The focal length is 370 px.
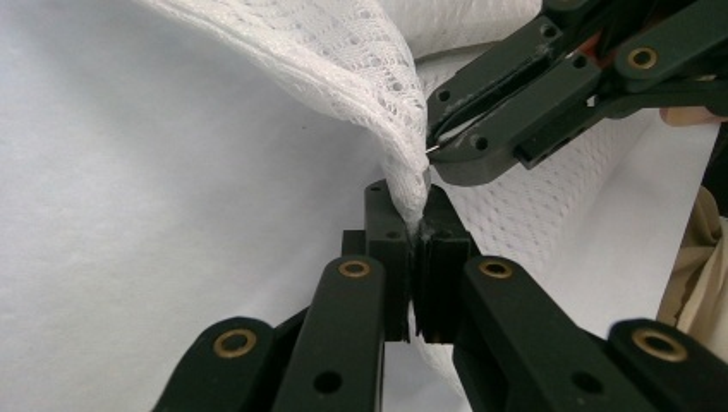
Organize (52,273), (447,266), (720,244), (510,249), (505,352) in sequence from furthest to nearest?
(720,244) > (510,249) > (52,273) > (447,266) > (505,352)

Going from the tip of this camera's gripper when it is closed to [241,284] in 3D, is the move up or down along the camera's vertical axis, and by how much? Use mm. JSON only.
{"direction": "down", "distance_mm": 22}

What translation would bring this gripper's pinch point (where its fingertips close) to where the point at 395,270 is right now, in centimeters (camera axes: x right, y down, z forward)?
(-0.3, 1.1, -3.5)

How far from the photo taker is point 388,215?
0.282ft

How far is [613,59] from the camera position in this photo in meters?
0.080

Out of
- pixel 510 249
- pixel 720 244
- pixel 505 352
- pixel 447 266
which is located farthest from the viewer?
pixel 720 244

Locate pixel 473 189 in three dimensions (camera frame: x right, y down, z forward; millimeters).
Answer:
(45, -7, 155)

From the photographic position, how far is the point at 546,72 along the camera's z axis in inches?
3.29

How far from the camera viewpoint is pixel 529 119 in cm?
8.3

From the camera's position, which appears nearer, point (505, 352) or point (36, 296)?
point (505, 352)

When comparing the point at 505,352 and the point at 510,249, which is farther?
the point at 510,249

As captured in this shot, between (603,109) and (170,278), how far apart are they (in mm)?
121

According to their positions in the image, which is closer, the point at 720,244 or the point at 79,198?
the point at 79,198

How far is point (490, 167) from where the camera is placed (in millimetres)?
93

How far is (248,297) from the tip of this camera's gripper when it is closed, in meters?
0.052

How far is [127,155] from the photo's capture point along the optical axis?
110 millimetres

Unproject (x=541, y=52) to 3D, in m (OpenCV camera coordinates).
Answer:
(0.040, -0.035, 0.084)

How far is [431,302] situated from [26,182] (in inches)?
4.32

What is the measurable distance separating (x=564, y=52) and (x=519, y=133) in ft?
0.085

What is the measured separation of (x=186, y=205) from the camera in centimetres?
11.3

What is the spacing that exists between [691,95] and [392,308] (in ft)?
0.268

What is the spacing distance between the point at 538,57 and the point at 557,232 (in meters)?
0.108

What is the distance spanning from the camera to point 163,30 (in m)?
0.122

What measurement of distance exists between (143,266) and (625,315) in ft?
0.677

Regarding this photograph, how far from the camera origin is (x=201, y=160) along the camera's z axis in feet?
0.387

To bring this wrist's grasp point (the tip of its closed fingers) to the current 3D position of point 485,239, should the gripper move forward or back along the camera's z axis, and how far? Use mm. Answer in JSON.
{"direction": "forward", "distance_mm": 38}

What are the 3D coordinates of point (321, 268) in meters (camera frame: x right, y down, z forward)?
(-0.014, 0.021, 0.125)
